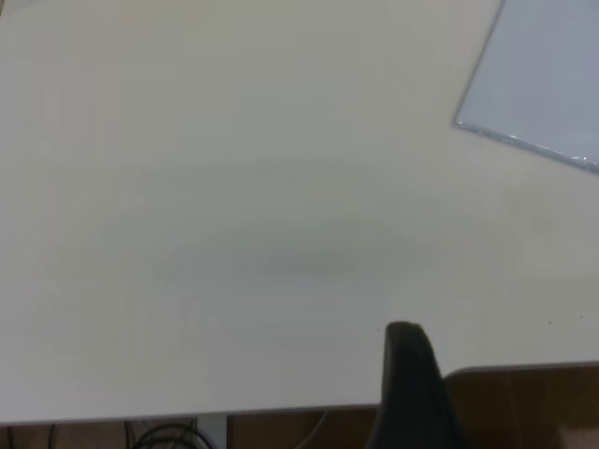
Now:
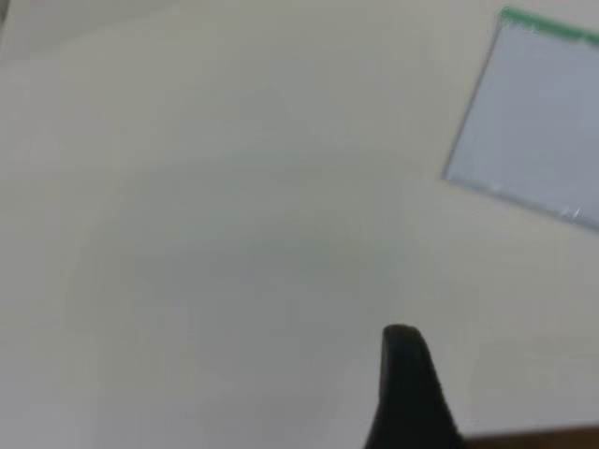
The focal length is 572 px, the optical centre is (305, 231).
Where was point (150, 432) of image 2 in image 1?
[150, 369]
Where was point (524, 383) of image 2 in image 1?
[526, 328]
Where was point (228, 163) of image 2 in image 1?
[233, 111]
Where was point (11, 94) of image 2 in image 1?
[19, 42]
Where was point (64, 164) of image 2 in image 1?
[69, 110]
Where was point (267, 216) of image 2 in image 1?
[271, 164]
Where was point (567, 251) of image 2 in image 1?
[573, 202]
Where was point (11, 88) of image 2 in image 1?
[19, 36]
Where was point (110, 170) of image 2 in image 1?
[115, 117]
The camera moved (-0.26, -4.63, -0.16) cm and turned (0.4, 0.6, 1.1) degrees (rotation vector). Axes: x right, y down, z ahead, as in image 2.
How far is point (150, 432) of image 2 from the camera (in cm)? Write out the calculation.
Same point in image 1: (150, 369)
Lens distortion: small
With the camera's turn undone = (150, 369) rotated by (-0.4, -0.6, -1.1) degrees = (146, 377)
Disparity in y = 377 − 432 = -55 px
Pixels from centre = 377 − 231 = 146 px
Depth = (focal length × move down − pixels from centre × move ahead) / disparity = (572 × (-4.63) − 146 × (-0.16)) / (-55) = (-2648.36 − (-23.36)) / (-55) = -2625 / (-55) = 47.7 cm
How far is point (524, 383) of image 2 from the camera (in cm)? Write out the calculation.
Same point in image 1: (526, 328)
Lens distortion: small
With the camera's turn undone = (526, 328) rotated by (-0.4, -0.6, -1.1) degrees = (521, 328)
Disparity in y = 328 − 383 = -55 px
Pixels from centre = 328 − 231 = 97 px
Depth = (focal length × move down − pixels from centre × move ahead) / disparity = (572 × (-4.63) − 97 × (-0.16)) / (-55) = (-2648.36 − (-15.52)) / (-55) = -2632.84 / (-55) = 47.9 cm
